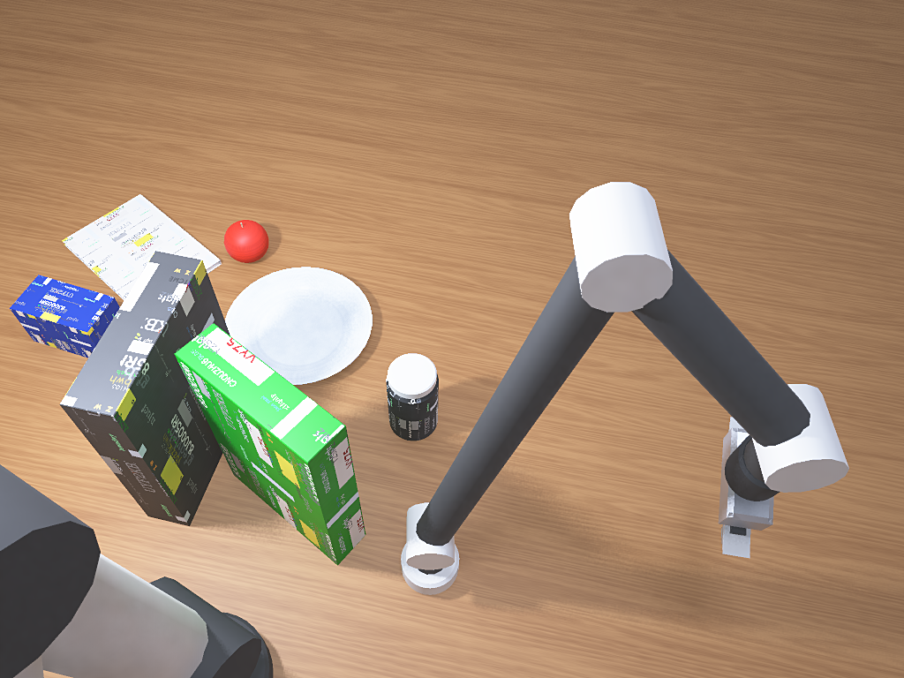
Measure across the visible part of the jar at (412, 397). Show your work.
Physical span ≈ 6.5 cm
Opposite edges: (387, 397), (438, 397)
Span in the image = 438 - 387 = 51 px
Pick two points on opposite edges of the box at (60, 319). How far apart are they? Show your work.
Physical span ≈ 9.9 cm
Opposite edges: (52, 346), (72, 284)
Span in the image = √((72 - 52)² + (346 - 284)²) = 65 px
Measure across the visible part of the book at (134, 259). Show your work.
Physical span ≈ 15.9 cm
Opposite edges: (109, 287), (172, 219)
Span in the image = √((172 - 109)² + (287 - 219)²) = 93 px
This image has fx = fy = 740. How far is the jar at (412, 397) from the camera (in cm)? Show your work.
Depth = focal length · physical span / span in the image = 740 · 6.5 / 51 = 94.3 cm
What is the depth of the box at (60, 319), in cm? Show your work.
Depth = focal length · physical span / span in the image = 740 · 9.9 / 65 = 112.7 cm
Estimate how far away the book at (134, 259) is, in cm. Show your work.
Depth = focal length · physical span / span in the image = 740 · 15.9 / 93 = 126.5 cm
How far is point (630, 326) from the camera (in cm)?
117.4
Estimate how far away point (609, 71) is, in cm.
156.3
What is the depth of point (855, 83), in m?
1.563
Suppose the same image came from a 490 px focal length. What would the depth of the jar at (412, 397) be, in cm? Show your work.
Depth = focal length · physical span / span in the image = 490 · 6.5 / 51 = 62.5 cm
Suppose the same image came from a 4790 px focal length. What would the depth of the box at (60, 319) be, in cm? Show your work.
Depth = focal length · physical span / span in the image = 4790 · 9.9 / 65 = 729.6 cm
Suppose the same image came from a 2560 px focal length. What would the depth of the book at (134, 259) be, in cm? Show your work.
Depth = focal length · physical span / span in the image = 2560 · 15.9 / 93 = 437.7 cm
